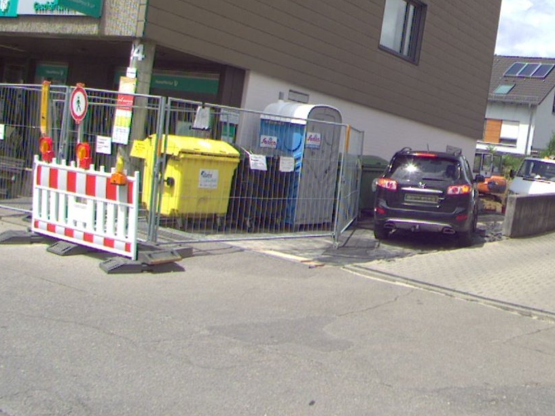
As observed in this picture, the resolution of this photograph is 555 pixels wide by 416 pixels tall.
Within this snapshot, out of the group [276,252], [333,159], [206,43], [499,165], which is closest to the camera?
[276,252]

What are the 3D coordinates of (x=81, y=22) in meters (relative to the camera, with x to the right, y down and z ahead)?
(-3.33, -3.13, 12.57)

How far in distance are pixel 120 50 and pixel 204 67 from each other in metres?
1.63

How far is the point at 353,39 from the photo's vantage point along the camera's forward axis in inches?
607

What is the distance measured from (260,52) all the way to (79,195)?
5464 millimetres

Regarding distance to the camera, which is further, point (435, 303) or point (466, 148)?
point (466, 148)

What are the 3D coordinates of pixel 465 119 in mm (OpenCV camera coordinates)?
(5824, -2638, 20153)

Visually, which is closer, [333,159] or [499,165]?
[333,159]

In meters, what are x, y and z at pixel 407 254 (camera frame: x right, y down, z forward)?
(2.15, 0.74, 10.91)

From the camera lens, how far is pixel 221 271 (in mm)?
8604

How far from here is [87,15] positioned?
1205 cm

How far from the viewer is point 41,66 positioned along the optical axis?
57.9 ft

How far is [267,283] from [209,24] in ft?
19.5

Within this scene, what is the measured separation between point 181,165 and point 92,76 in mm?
6000

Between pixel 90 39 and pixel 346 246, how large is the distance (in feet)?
19.1

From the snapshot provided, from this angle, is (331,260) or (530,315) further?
(331,260)

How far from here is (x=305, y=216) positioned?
1301 centimetres

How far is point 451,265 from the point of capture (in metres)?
9.92

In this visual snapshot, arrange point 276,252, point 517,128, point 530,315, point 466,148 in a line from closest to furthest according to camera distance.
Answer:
point 530,315 → point 276,252 → point 466,148 → point 517,128

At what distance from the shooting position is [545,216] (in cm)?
1465

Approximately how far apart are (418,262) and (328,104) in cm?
619

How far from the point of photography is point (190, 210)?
36.7ft

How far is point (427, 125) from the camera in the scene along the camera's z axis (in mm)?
18649
